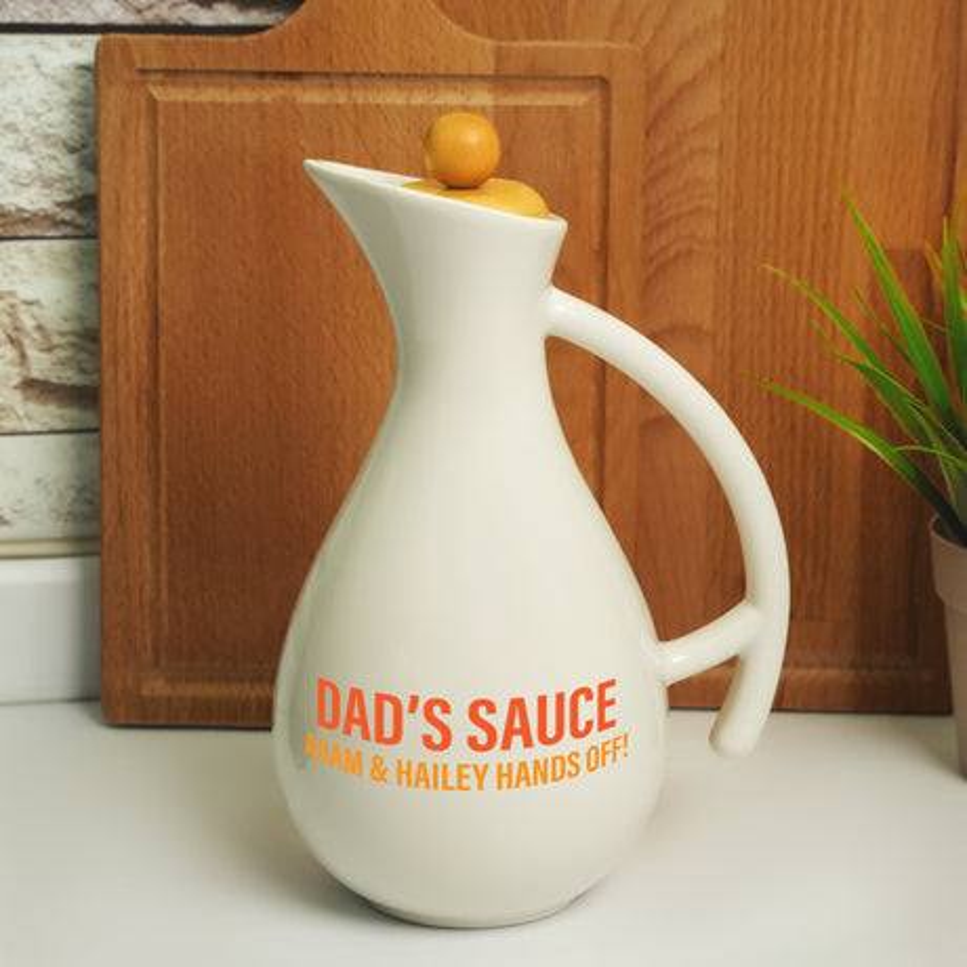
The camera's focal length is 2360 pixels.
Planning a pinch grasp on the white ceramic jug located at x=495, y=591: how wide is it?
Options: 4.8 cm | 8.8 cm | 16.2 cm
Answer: 16.2 cm
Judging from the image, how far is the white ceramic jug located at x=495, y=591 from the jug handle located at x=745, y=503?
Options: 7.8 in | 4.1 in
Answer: 4.1 in
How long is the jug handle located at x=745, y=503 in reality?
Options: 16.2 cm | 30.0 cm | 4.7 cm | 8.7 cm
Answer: 16.2 cm
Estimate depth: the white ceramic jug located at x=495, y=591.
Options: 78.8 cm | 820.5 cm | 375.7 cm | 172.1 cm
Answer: 78.8 cm
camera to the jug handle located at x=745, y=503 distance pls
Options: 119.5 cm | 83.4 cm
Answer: 83.4 cm
